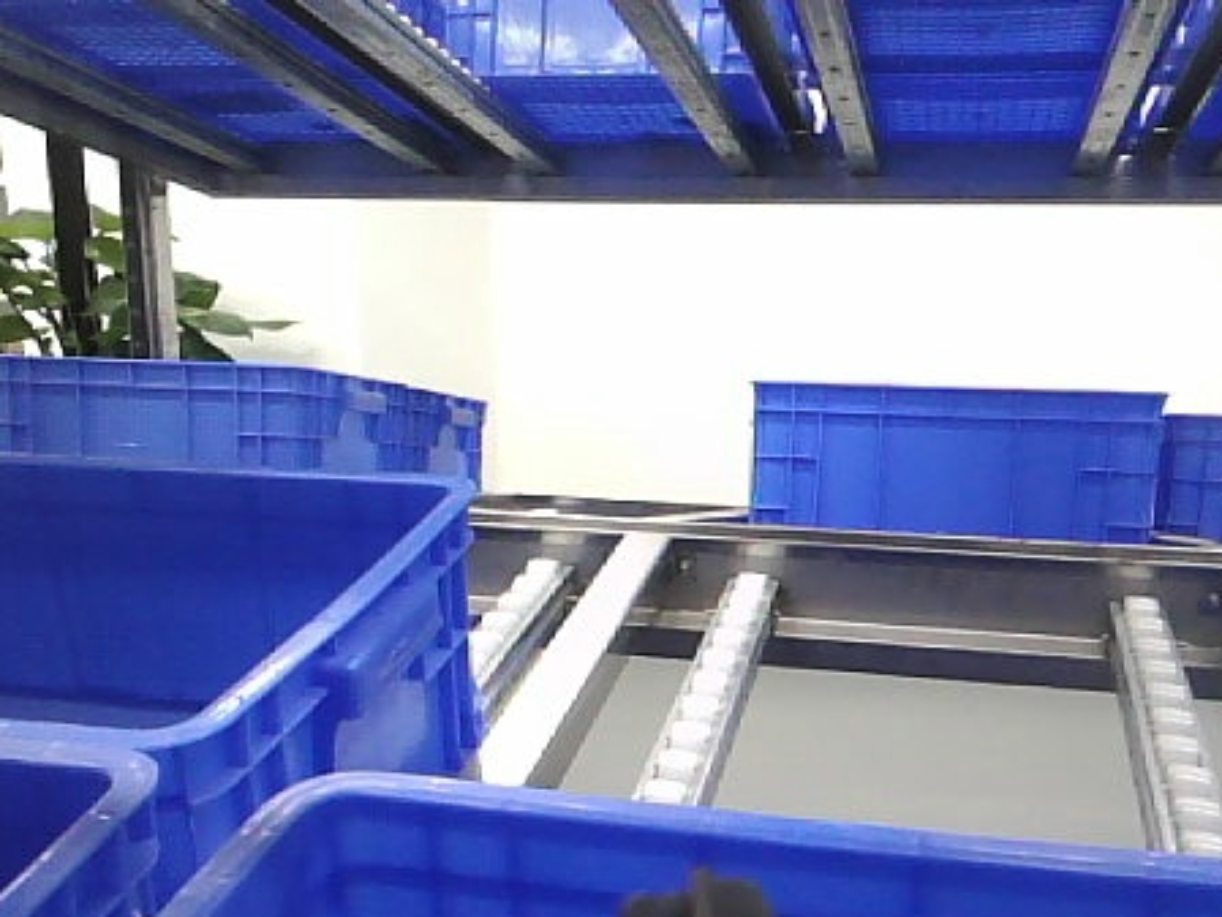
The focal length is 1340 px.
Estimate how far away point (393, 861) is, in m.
0.46
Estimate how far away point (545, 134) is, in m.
1.95
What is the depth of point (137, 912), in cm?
46.4
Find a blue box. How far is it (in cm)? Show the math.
Pixel: (1030, 463)
Endpoints: (754, 453), (1159, 469)
Size in pixels = √((1159 - 754)² + (469 - 453)²) = 405 px
Real size ≈ 42.3 cm
Distance from the camera = focal length × real size / size in pixels = 1340 × 42.3 / 405 = 140.0 cm
